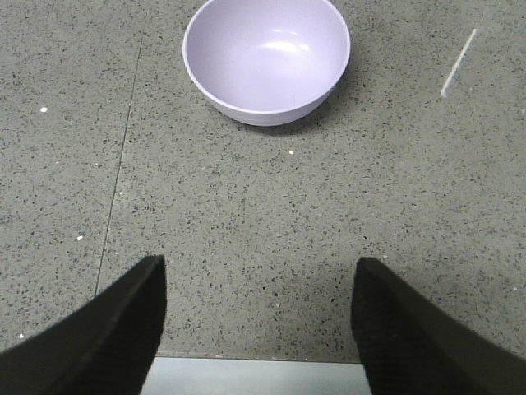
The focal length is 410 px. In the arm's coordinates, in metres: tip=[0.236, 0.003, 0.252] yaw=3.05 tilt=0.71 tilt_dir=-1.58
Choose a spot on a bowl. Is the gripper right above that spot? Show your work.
Bowl: pixel (265, 59)
Where the gripper would land: (273, 311)
Error right in the picture ≈ -0.008 m
Error up in the picture ≈ 0.221 m
Picture right, in the arm's axes = (cos(yaw), sin(yaw)) = (cos(3.05), sin(3.05)) = (-0.996, 0.091)
Picture up, in the arm's axes = (-sin(yaw), cos(yaw)) = (-0.091, -0.996)
Move = error right × picture right + error up × picture up = -0.008 × (-0.996, 0.091) + 0.221 × (-0.091, -0.996) = (-0.012, -0.221) m
Goal = tip + move = (0.236, 0.003) + (-0.012, -0.221) = (0.224, -0.218) m
Distance to move = √((-0.012)² + (-0.221)²) = 0.221 m
Lined up (within 0.02 m)? 0.221 ≥ 0.02, so no
